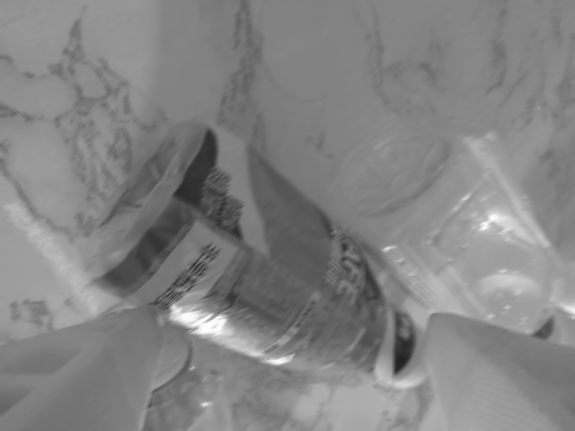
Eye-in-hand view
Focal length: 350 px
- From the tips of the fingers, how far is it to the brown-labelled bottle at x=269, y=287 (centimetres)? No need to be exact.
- 1 centimeter
